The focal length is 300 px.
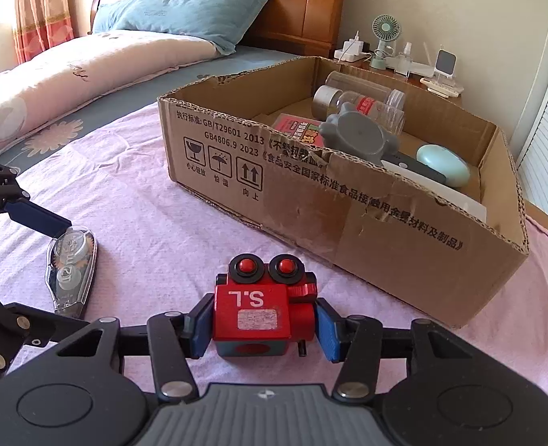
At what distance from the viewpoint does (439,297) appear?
0.150 metres

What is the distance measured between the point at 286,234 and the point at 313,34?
3.382 ft

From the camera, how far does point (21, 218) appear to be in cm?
15.7

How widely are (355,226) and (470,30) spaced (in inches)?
46.47

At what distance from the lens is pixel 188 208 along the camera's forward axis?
0.737 ft

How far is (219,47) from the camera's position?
857 millimetres

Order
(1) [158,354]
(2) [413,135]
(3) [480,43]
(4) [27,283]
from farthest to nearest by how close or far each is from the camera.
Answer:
1. (3) [480,43]
2. (2) [413,135]
3. (4) [27,283]
4. (1) [158,354]

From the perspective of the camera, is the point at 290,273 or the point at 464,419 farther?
the point at 290,273

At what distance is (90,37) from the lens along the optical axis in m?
0.815

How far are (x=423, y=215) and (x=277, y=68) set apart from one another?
0.241 m

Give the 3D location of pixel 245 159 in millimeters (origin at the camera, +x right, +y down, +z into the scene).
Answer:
(-17, -38, 179)

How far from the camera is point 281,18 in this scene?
957mm

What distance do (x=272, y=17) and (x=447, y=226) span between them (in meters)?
1.169

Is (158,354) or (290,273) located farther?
(290,273)

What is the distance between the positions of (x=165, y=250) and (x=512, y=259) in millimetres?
207

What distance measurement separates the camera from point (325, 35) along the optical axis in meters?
0.919

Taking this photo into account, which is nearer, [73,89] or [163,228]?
[163,228]

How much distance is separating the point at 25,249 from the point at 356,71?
39.8 cm

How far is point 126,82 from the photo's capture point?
25.87 inches

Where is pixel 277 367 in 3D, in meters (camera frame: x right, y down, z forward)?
(0.002, 0.074, 0.140)

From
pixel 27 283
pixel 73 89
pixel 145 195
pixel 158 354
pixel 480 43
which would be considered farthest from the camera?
pixel 480 43

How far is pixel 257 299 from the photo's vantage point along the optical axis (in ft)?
0.417

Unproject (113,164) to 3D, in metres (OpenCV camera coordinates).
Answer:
(-0.159, -0.060, 0.264)
